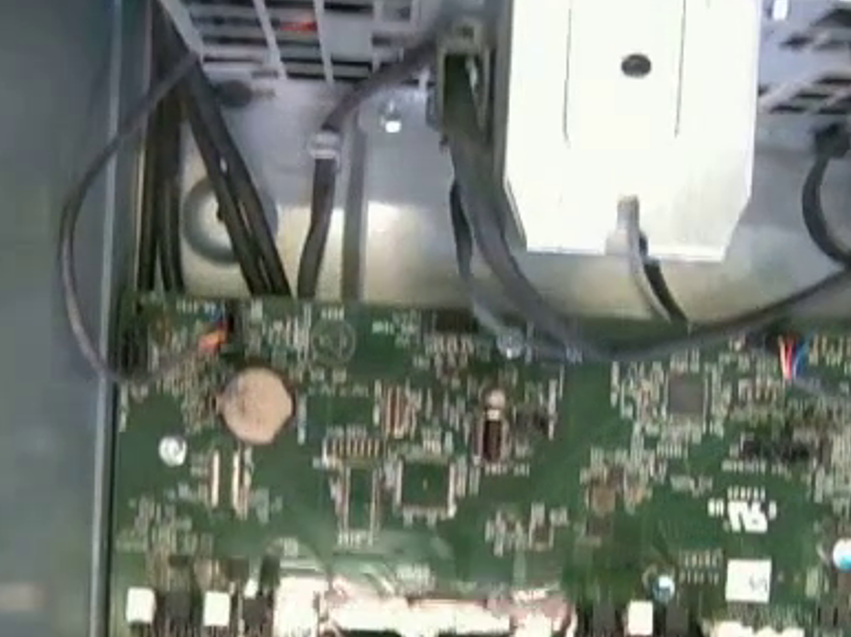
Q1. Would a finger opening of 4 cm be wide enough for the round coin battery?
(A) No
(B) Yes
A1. B

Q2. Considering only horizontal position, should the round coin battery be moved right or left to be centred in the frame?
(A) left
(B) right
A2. B

